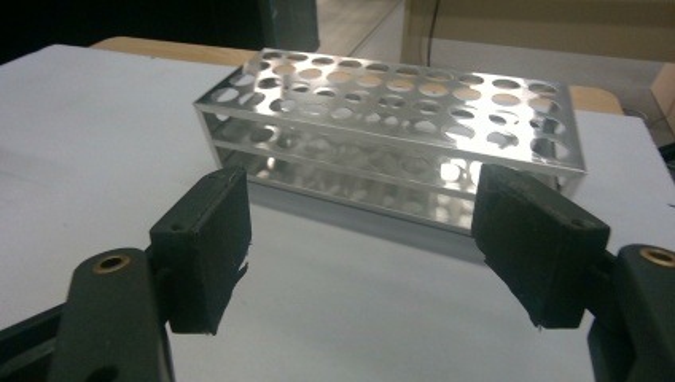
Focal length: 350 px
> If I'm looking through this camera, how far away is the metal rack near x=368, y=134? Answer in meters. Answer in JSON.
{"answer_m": 0.207}
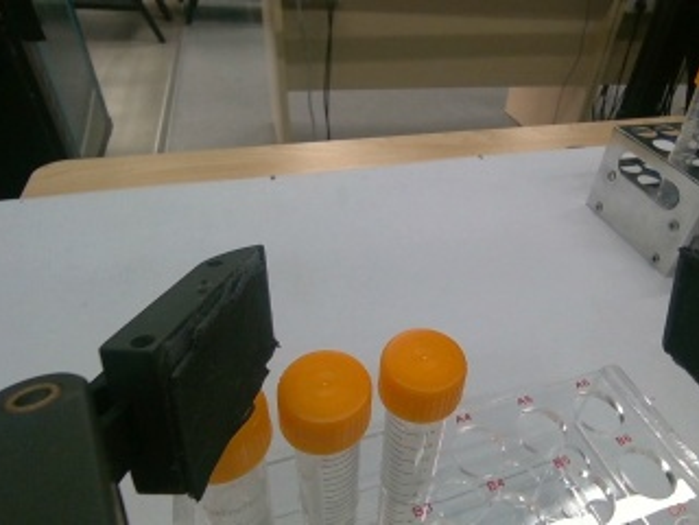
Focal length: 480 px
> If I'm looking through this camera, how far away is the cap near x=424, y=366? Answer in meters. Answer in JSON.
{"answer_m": 0.111}
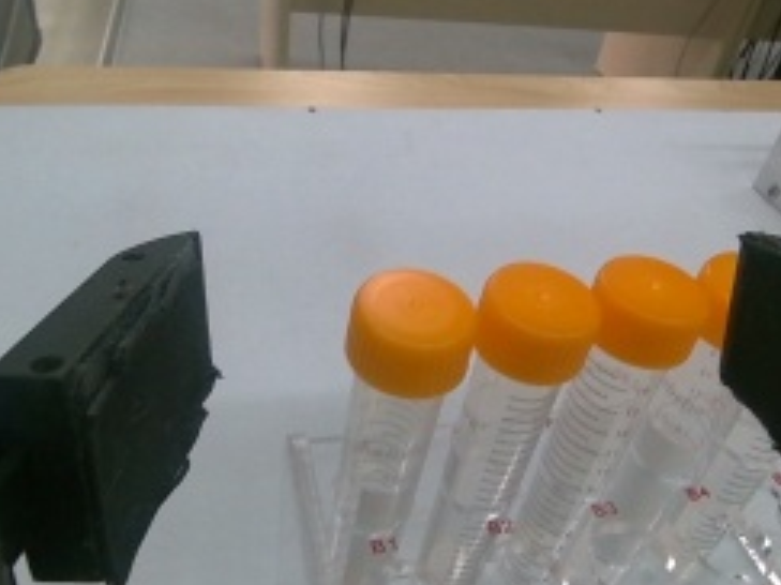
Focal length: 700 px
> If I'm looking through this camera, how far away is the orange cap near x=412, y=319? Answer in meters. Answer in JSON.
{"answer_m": 0.110}
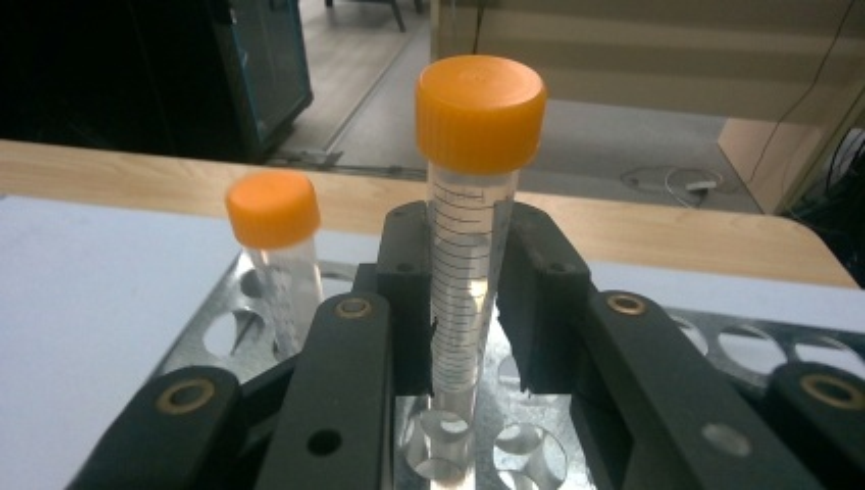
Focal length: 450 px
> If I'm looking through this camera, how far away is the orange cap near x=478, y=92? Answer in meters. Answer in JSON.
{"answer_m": 0.063}
